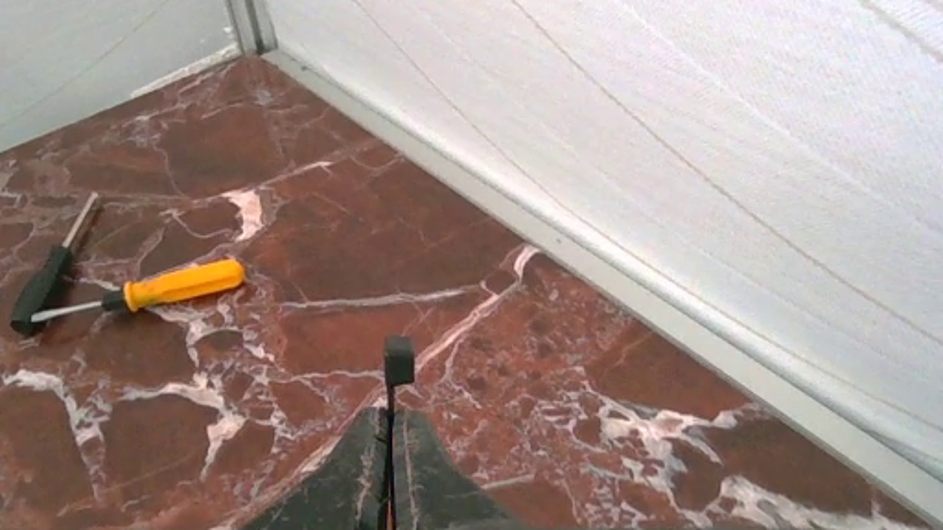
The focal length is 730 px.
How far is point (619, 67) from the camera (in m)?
0.364
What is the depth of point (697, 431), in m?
0.346
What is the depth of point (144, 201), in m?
0.541
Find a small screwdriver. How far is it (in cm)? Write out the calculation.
Location: (194, 282)
Opposite edges: (34, 321), (243, 269)
Size in pixels = √((243 - 34)² + (321 - 269)²) = 215 px
Real size ≈ 13.2 cm
Distance = focal length · real size / size in pixels = 730 · 13.2 / 215 = 44.8 cm
